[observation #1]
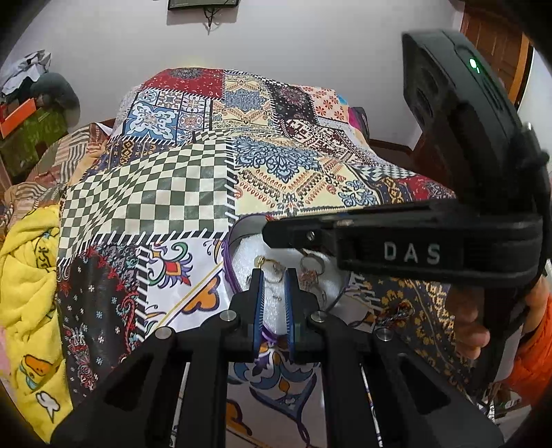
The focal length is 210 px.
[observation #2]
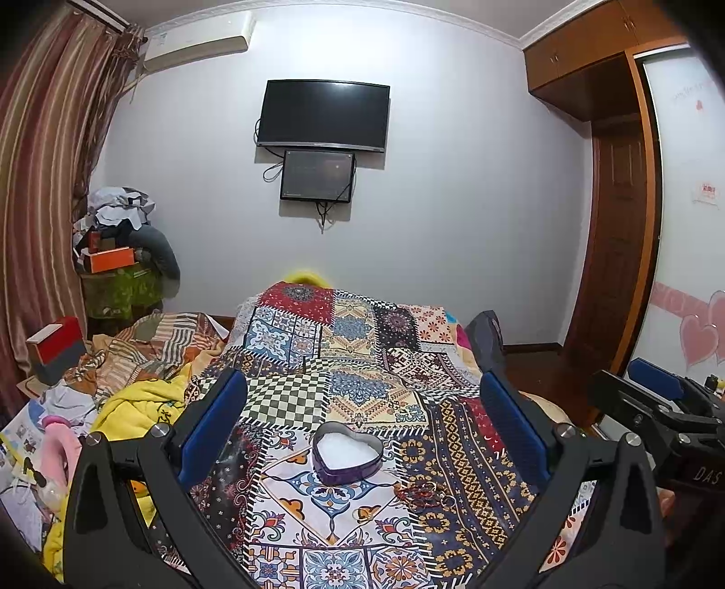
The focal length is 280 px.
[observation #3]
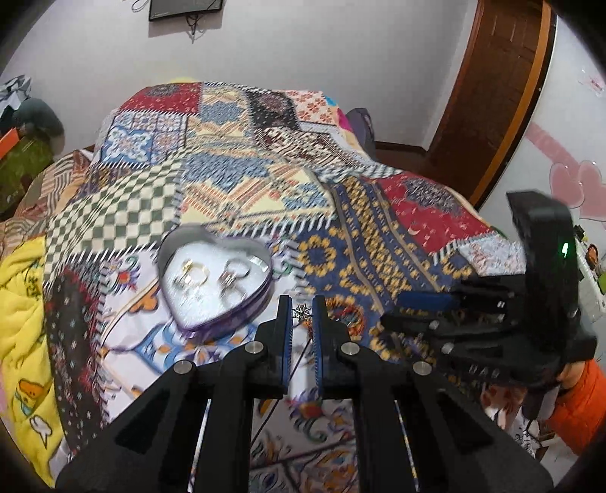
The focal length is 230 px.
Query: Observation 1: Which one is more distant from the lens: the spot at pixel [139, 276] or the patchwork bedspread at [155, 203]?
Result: patchwork bedspread at [155, 203]
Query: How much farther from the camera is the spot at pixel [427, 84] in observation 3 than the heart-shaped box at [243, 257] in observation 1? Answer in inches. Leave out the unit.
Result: 48.4
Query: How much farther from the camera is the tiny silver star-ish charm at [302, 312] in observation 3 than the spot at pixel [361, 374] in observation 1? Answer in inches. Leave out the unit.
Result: 5.8
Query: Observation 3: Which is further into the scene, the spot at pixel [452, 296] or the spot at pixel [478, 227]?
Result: spot at pixel [478, 227]
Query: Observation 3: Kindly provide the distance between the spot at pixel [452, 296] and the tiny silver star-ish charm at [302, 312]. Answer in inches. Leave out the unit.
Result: 5.1
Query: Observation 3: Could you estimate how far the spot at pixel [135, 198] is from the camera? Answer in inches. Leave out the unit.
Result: 8.2
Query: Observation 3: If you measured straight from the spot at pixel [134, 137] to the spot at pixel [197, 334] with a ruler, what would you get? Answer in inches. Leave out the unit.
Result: 19.9
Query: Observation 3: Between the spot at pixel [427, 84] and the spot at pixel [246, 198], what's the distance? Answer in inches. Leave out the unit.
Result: 80.1
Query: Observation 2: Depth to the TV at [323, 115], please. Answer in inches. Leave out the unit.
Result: 51.5
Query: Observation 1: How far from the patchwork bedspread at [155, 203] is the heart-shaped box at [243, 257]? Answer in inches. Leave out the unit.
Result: 4.0
